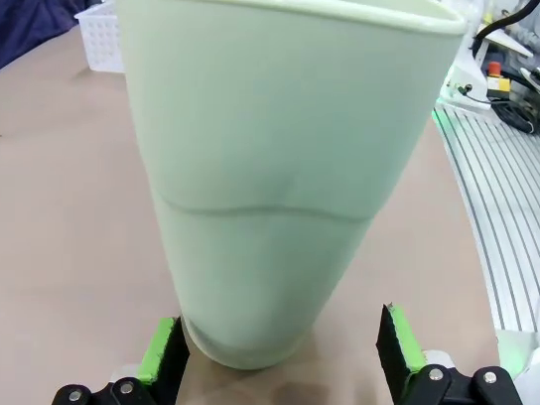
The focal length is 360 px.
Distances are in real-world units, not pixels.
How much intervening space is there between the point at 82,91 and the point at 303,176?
357 mm

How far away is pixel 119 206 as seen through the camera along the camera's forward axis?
225 mm

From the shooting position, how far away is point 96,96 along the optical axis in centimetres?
33.3

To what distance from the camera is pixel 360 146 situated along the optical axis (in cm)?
7.3

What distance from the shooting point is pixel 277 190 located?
7.9 centimetres

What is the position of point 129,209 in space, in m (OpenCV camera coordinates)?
(-0.093, 0.004, 0.224)

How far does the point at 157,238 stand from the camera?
0.21 metres

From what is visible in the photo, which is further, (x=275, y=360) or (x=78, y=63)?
(x=78, y=63)

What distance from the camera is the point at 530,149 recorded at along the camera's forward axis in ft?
2.34

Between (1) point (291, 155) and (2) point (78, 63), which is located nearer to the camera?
(1) point (291, 155)

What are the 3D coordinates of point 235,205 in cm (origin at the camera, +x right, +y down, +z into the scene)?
(-0.8, 0.1, 8.2)

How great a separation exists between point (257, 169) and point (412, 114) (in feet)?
0.12

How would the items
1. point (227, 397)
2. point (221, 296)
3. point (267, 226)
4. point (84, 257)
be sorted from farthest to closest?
point (84, 257), point (227, 397), point (221, 296), point (267, 226)

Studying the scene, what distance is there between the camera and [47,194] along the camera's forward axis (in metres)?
0.23

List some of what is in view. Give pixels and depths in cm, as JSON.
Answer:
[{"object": "cup", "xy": [273, 167], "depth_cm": 7.4}]

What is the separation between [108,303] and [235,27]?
0.17 metres

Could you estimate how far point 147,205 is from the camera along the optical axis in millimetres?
228
